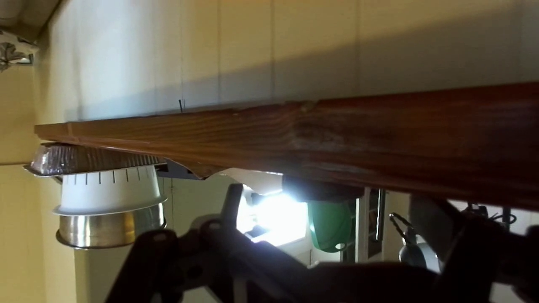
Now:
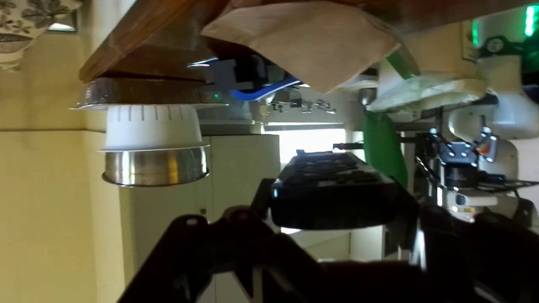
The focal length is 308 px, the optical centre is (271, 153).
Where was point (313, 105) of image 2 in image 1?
hidden
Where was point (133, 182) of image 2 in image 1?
[88, 244]
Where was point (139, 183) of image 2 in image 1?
[94, 245]
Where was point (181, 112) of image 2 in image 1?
[139, 173]
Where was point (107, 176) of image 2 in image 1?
[62, 237]
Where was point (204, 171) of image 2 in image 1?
[162, 224]
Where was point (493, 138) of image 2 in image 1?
hidden
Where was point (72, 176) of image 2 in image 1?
[22, 211]
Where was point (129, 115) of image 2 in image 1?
[85, 179]
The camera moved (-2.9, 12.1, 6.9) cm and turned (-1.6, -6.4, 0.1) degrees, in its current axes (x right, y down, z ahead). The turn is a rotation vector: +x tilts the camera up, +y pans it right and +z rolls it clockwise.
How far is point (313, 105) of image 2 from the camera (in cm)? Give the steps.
Same point in image 1: hidden, so can't triangulate
Depth by eye ≈ 254.9 cm
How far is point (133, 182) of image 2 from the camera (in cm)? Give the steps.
Same point in image 1: (88, 244)
Lens distortion: small
Corrected for the turn = (88, 244) rotated by (1.6, 6.4, -0.1) degrees = (133, 230)
Parallax in y = 230 − 182 = 48 px
Pixels from centre = 230 − 153 = 77 px
Depth = (focal length × move down − pixels from centre × move ahead) / parallax = (308 × 12.1 − 77 × 6.9) / 48 = (3726.8 − 531.3) / 48 = 3195.5 / 48 = 66.6 cm
